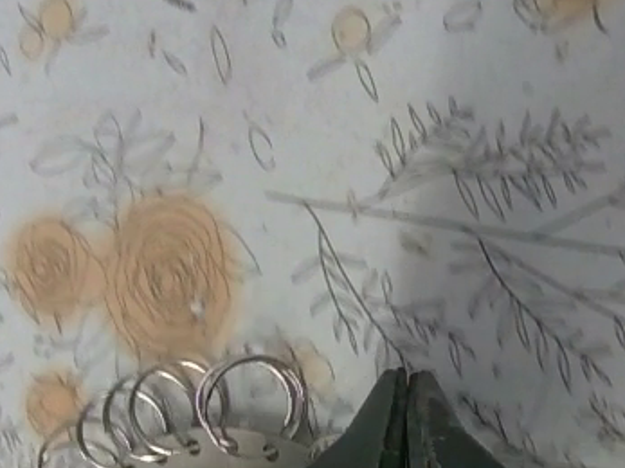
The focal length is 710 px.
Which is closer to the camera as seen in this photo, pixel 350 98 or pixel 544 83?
pixel 544 83

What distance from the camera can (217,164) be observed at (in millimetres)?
177

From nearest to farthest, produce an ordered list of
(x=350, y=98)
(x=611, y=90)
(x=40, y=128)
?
(x=611, y=90) < (x=350, y=98) < (x=40, y=128)

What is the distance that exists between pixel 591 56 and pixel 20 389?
178mm

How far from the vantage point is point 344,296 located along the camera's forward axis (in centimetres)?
16.0

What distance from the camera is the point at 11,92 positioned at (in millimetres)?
213

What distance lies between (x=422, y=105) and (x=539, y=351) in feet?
0.188

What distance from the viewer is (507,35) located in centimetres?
14.1

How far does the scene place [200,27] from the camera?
180mm

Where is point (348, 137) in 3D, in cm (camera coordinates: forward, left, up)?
(15.9, -0.8, 2.1)

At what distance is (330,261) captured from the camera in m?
0.161

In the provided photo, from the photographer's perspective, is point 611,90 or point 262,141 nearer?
point 611,90

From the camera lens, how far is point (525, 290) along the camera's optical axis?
0.455ft

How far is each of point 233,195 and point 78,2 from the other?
2.77 inches

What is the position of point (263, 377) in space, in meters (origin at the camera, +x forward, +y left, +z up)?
(0.171, 0.011, -0.035)

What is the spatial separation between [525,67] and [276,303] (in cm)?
7.7

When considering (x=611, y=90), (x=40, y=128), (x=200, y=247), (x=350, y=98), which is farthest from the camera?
(x=40, y=128)

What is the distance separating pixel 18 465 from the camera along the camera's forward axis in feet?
0.704

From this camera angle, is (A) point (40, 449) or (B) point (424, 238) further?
(A) point (40, 449)

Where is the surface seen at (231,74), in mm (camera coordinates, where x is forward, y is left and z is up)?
(175, 18, 37)

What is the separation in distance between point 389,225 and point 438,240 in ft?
0.038

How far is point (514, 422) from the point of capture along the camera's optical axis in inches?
5.49
